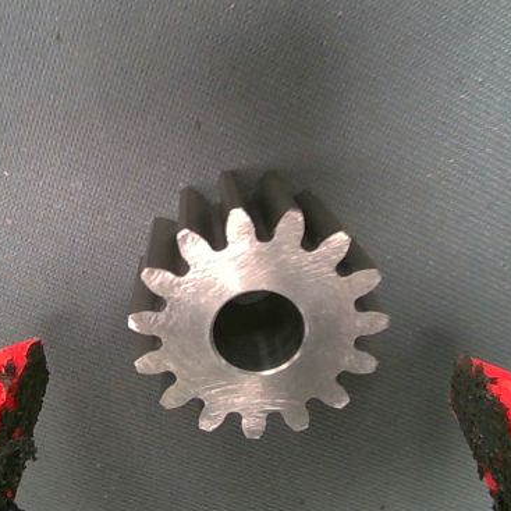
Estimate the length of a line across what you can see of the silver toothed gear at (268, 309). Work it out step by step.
Real size: about 3.7 cm
Endpoints: (139, 273), (362, 335)
Apparent size = sqrt((362 - 139)^2 + (335 - 273)^2) = 231 px
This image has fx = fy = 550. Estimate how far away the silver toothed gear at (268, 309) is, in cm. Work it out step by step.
Depth = focal length * real size / apparent size = 550 * 3.7 / 231 = 8.8 cm
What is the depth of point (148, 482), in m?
0.132
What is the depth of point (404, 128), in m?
0.103
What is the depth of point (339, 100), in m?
0.101
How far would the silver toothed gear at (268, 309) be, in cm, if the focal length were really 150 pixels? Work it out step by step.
Depth = focal length * real size / apparent size = 150 * 3.7 / 231 = 2.4 cm
